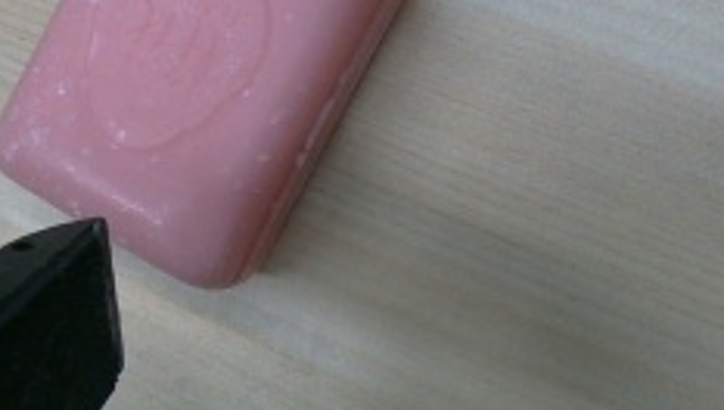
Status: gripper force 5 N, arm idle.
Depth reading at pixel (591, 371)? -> Close to 13.5 centimetres.
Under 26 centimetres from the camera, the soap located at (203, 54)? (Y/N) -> Y
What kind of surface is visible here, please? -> A light wood-grain surface.
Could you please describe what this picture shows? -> A pink, rounded rectangular object that looks like a bar of soap lies on a pale wood-grain surface, with a black gripper finger at the lower left.
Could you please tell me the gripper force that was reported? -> The reported gripper force is 5 N.
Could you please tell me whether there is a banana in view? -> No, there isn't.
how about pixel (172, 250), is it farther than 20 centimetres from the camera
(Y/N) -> N
